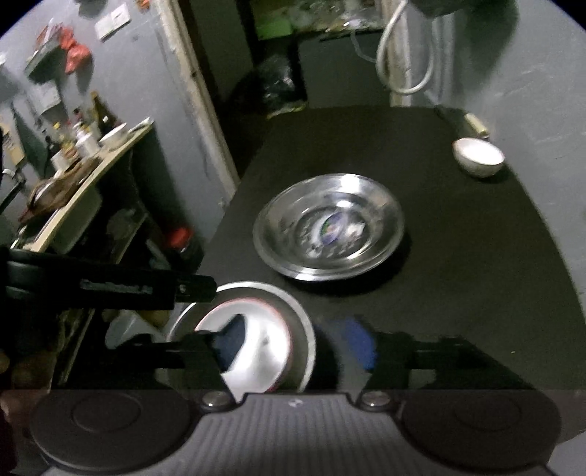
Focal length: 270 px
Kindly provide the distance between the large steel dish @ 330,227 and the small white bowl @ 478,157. Taking depth into account, the large steel dish @ 330,227 and the small white bowl @ 478,157 are 282 millimeters apart.
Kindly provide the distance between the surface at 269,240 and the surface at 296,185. Taking depth into account, the surface at 269,240 and the surface at 296,185 are 91 millimeters apart.
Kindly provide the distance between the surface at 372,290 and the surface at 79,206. Taking depth into account, the surface at 372,290 and the surface at 79,206 are 1015 millimeters apart.
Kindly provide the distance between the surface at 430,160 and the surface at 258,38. Taking depth into account, the surface at 430,160 and the surface at 258,38 are 1865 millimeters apart.
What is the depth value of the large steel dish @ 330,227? The distance from the camera to the large steel dish @ 330,227 is 326 millimeters.
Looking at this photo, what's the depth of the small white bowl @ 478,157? The distance between the camera and the small white bowl @ 478,157 comes out to 347 millimeters.
